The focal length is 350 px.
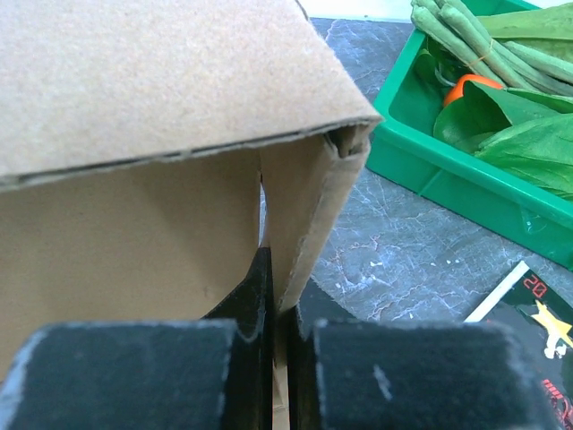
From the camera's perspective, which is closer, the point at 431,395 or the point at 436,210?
the point at 431,395

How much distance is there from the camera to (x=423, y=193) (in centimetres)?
27.8

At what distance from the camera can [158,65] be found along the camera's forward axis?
6.2cm

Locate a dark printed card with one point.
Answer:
(537, 327)

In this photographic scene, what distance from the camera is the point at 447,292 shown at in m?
0.25

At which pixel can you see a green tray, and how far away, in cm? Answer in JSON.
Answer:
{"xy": [466, 192], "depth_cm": 25.2}

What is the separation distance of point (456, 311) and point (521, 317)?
0.05m

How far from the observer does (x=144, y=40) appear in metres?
0.07

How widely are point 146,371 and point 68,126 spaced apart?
0.131 ft

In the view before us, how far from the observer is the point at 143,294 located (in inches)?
7.58

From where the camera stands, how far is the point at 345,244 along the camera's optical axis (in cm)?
25.5

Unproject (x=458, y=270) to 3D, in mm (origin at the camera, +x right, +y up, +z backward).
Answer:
(129, -41, -258)

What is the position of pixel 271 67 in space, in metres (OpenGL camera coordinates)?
(-0.002, 0.027, -0.064)

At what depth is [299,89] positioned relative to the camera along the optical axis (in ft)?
0.20

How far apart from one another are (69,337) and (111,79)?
0.04 meters

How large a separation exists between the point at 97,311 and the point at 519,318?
273 millimetres

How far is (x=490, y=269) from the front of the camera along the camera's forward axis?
10.36 inches

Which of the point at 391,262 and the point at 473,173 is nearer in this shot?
the point at 473,173

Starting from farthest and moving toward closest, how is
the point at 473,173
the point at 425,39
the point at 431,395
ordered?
the point at 425,39, the point at 473,173, the point at 431,395
